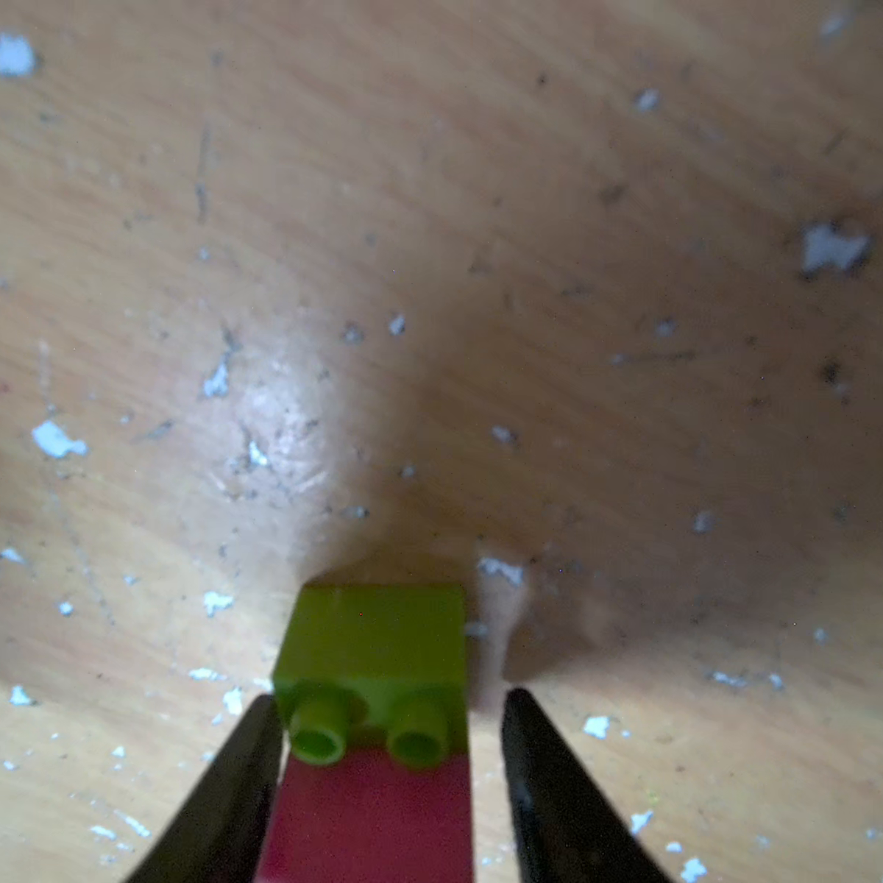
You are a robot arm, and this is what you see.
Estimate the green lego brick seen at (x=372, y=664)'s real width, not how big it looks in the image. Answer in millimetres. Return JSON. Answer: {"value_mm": 30}
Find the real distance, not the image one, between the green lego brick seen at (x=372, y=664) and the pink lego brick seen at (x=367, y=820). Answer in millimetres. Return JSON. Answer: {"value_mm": 20}
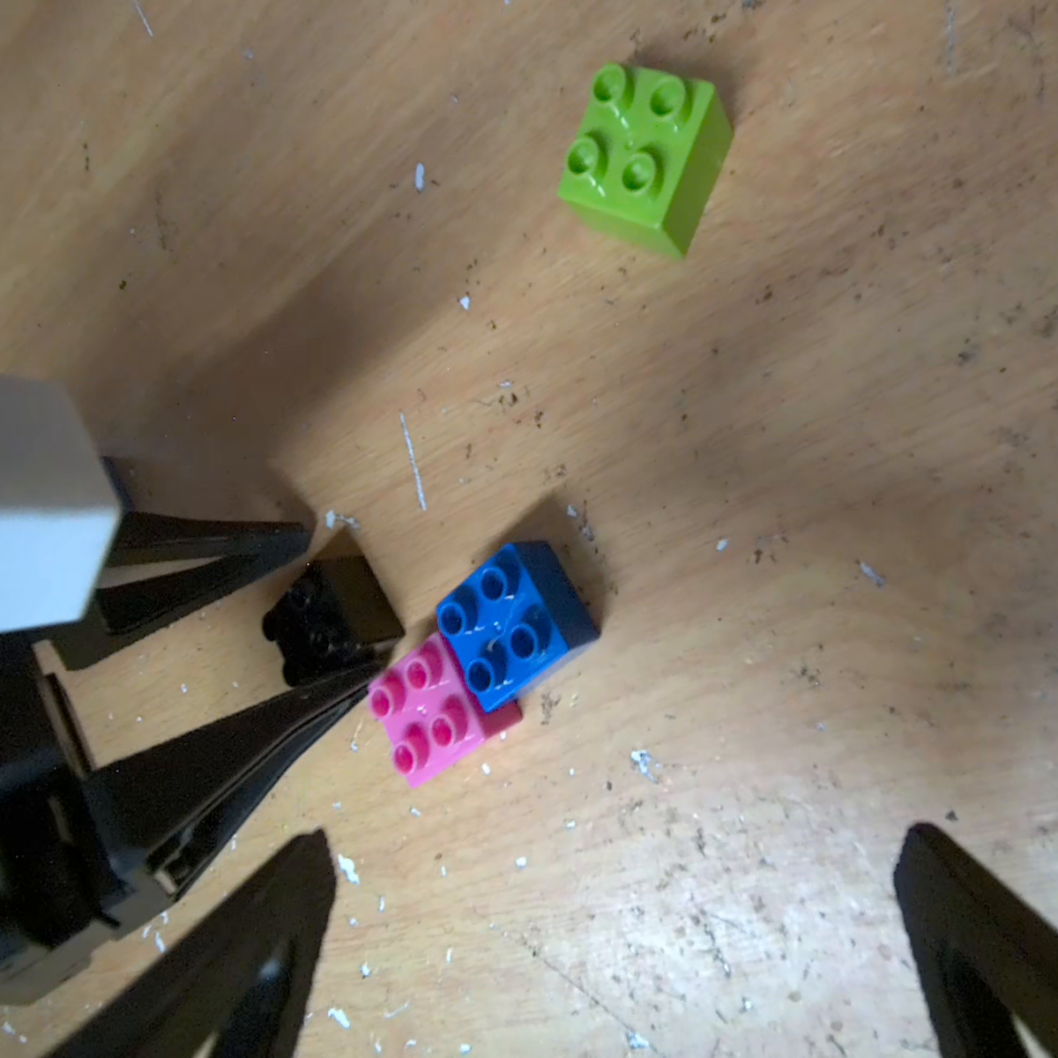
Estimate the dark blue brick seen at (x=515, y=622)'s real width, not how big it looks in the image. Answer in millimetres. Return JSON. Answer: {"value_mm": 35}
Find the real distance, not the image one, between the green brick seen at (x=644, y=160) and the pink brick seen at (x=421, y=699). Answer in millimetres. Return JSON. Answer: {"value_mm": 143}
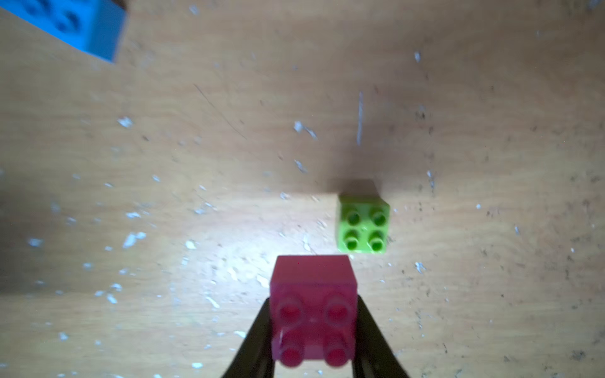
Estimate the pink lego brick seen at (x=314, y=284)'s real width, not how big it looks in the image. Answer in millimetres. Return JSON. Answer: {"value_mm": 29}
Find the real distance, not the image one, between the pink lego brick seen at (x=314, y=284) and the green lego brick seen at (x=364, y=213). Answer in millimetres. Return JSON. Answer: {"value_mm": 76}
